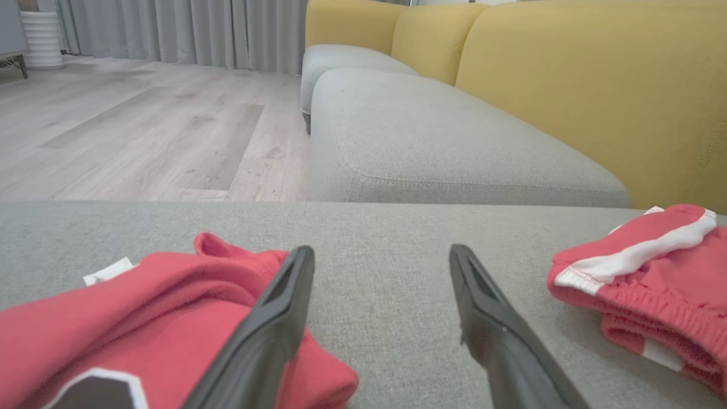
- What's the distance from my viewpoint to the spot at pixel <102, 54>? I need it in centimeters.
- About 300.1 cm.
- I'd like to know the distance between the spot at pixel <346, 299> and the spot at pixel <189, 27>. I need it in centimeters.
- Estimated: 354.9 cm.
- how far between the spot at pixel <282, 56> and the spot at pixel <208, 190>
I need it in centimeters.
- Just about 253.5 cm.
